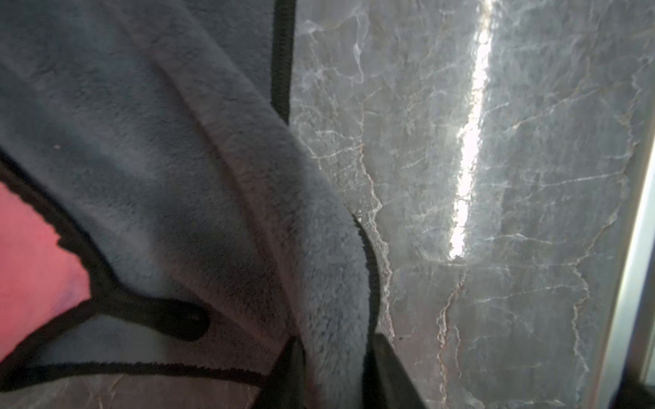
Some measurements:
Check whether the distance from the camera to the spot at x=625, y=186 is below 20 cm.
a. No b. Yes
b. Yes
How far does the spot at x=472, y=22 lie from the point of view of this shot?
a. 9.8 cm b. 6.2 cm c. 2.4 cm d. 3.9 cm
a. 9.8 cm
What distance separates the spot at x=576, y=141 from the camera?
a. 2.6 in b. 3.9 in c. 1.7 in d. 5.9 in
b. 3.9 in
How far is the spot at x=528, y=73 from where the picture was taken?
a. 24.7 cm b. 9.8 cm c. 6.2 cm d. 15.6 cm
b. 9.8 cm
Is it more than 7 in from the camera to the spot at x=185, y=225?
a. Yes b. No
b. No
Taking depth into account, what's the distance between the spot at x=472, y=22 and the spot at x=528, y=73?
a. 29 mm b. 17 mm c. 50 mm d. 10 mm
a. 29 mm
